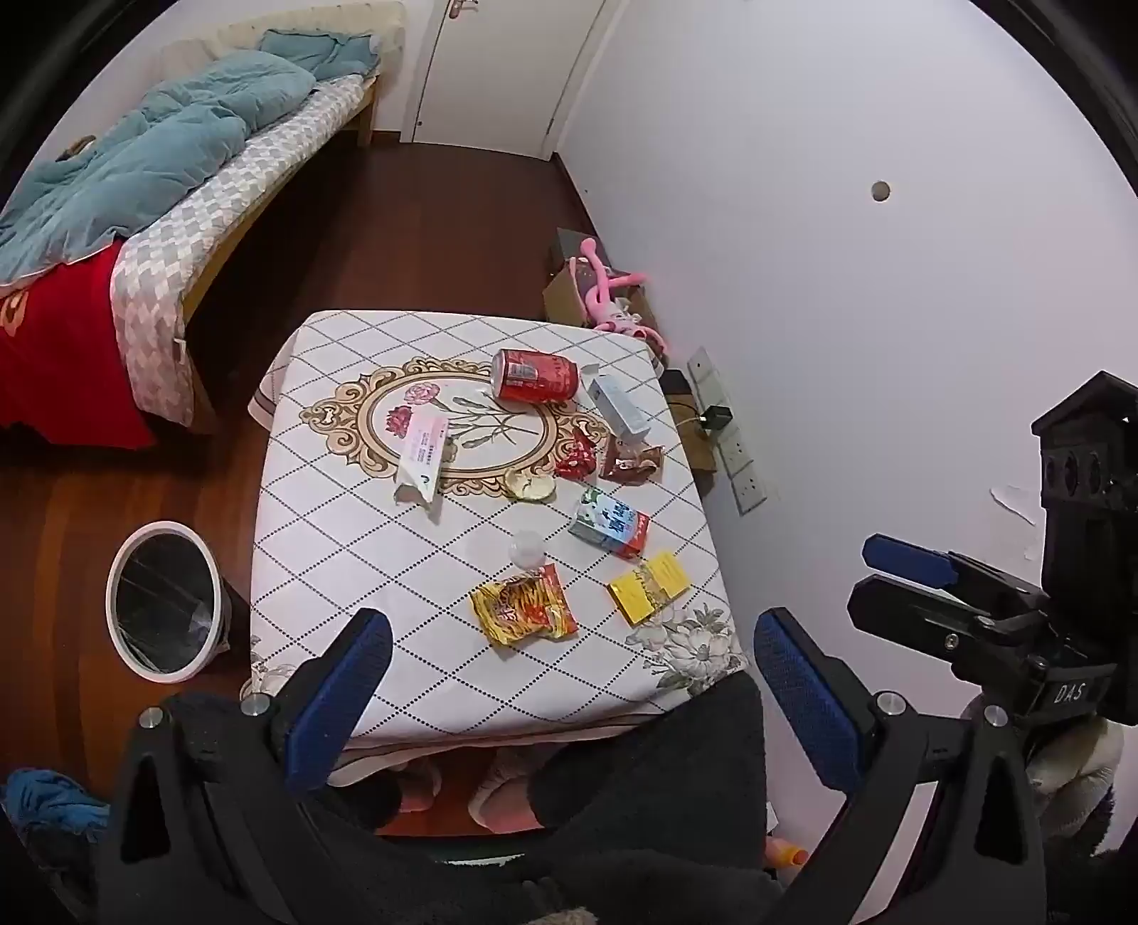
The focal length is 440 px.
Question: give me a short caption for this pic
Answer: litter scattered on a bedroom table

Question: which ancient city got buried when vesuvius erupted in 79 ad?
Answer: the roman city of pompeii was buried by the eruption.

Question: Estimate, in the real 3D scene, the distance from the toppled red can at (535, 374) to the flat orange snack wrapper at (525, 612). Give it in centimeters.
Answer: about 28.9 centimetres

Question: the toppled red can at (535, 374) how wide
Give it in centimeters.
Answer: about 7.2 centimetres

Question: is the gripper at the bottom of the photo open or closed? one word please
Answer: open

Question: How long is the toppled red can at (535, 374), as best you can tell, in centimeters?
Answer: about 11.7 centimetres

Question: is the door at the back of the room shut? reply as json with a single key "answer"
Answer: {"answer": "yes"}

